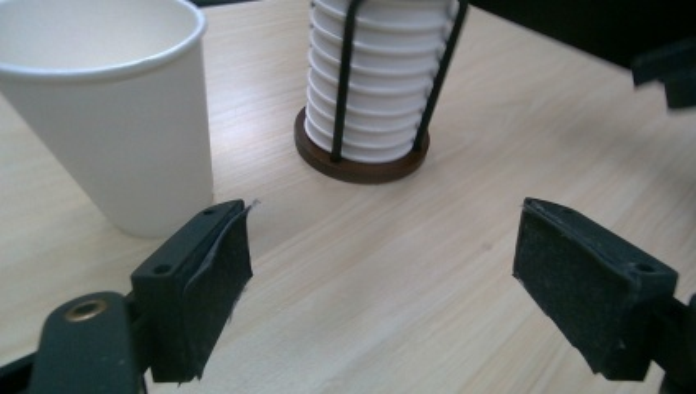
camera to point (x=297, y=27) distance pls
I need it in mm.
Around 440 mm.
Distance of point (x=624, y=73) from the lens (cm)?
Around 45.5 cm.
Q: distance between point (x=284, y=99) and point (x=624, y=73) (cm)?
Around 44.0 cm.
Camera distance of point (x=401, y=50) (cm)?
Around 19.7 cm.
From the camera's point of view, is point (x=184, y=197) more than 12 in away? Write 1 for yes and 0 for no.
0
